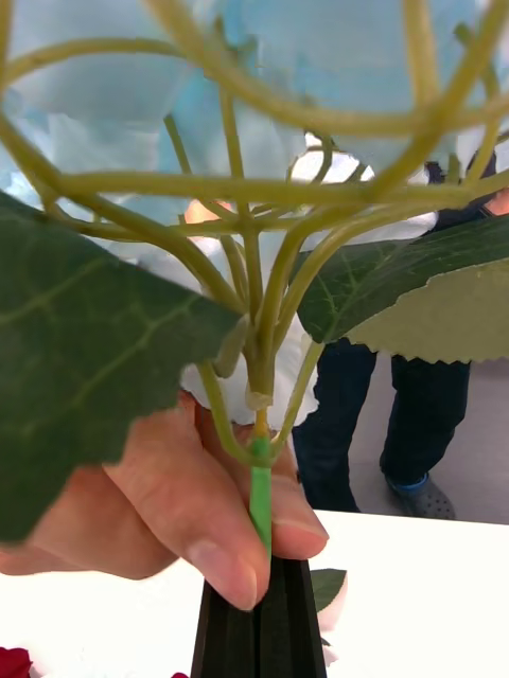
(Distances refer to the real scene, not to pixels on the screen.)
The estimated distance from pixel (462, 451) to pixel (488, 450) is 3.1 inches.
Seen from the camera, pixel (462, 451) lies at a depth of 52.7 inches.
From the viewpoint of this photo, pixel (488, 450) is 52.4 inches away.
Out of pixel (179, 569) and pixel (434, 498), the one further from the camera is pixel (434, 498).
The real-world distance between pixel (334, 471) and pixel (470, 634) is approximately 18.2 inches.
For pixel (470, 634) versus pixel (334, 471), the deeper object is pixel (334, 471).
